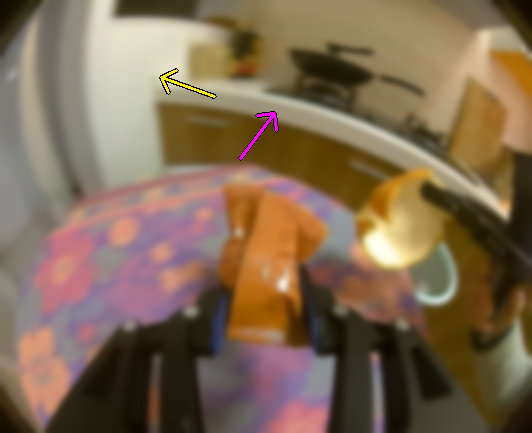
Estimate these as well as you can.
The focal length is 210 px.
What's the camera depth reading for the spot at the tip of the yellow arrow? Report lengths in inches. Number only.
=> 20.0
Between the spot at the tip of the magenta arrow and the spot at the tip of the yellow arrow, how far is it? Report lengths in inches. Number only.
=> 16.5
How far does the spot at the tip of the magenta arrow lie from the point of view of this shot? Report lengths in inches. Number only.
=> 18.0
